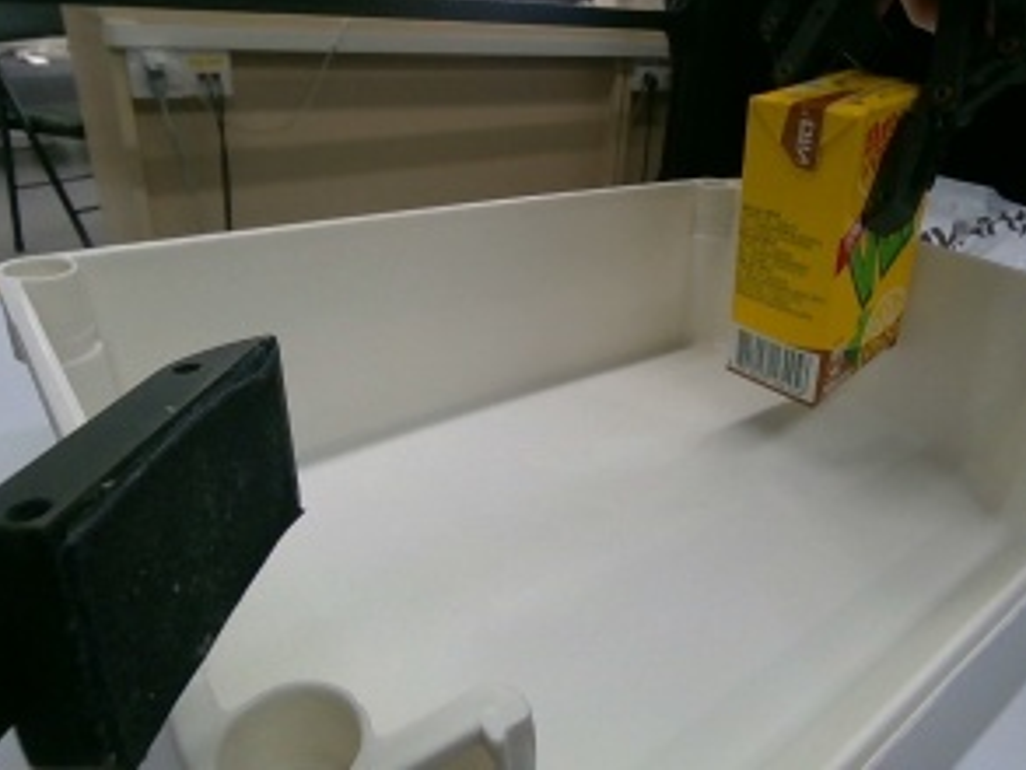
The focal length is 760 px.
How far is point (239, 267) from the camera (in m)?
0.238
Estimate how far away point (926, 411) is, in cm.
30.7
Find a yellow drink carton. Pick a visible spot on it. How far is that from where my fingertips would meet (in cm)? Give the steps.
Where the fingertips would meet: at (657, 393), depth ≈ 11.2 cm
Yellow drink carton: at (821, 271), depth ≈ 25.3 cm
Forward = object depth - fingertip depth = 25.3 - 11.2 = 14.1 cm
Right of the fingertips ≈ 6.8 cm
Down from the fingertips ≈ -3.2 cm
Straight-line distance = √(forward² + right² + down²) = √(14.1² + 6.8² + (-3.2)²) = 16.0 cm
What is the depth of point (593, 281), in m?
0.337
